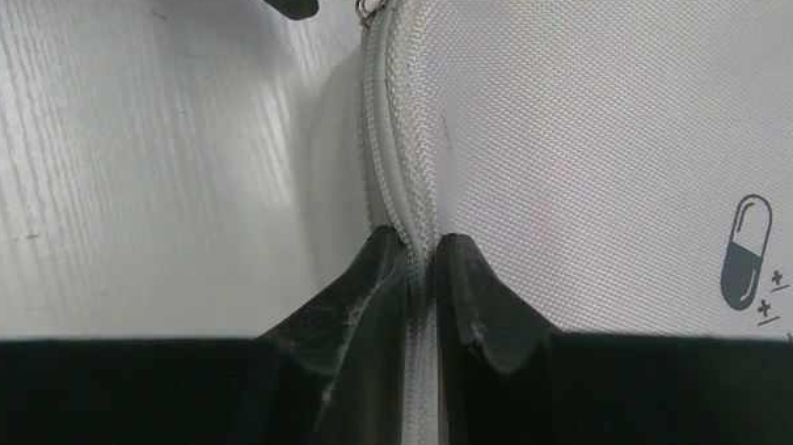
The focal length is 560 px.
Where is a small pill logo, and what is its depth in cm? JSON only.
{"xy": [750, 229], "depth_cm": 17.3}
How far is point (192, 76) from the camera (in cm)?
20.7
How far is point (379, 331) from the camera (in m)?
0.088
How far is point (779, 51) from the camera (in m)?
0.172
